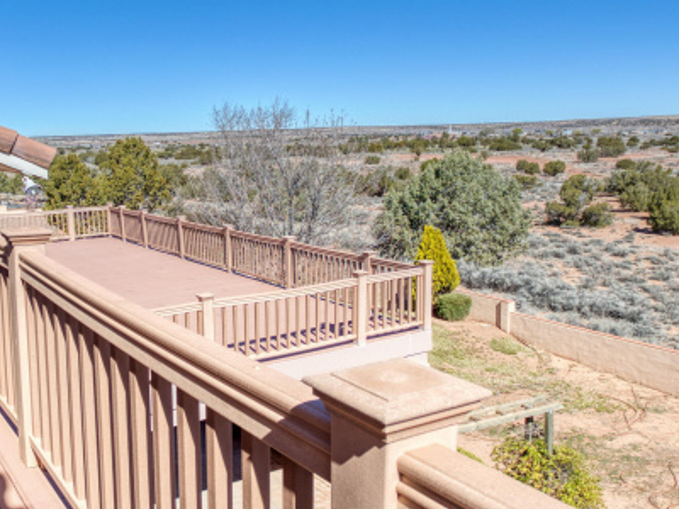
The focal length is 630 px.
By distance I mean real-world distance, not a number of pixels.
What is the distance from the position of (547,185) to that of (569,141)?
110 feet

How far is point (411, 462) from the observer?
0.95 m

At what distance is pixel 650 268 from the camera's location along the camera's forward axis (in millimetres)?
20481

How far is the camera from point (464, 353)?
43.4 ft

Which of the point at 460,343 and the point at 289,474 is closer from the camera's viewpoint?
the point at 289,474

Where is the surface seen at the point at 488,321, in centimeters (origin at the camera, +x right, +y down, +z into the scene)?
(321, 149, 1501)

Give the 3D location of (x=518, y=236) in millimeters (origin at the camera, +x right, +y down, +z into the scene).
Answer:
(5172, -568, 19942)

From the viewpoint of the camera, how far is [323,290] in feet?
27.2

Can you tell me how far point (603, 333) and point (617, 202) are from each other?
2217 centimetres

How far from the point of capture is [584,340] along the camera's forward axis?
13082 mm

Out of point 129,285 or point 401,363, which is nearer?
point 401,363

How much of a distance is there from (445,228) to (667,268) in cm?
678

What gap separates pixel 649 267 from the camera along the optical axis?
2080 cm

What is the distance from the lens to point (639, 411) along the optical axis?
1113cm

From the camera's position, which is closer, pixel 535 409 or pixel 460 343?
pixel 535 409

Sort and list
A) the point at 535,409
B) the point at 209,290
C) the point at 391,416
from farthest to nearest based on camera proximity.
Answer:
the point at 209,290 > the point at 535,409 > the point at 391,416

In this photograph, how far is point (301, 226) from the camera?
57.0 ft

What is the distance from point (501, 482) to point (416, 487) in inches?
4.8

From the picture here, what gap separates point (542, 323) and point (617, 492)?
557cm

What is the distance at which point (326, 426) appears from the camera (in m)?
1.09

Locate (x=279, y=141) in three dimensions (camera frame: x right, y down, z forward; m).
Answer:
(-1.75, -3.14, 17.31)

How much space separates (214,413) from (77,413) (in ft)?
3.37

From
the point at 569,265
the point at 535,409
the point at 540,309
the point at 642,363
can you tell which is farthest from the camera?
the point at 569,265
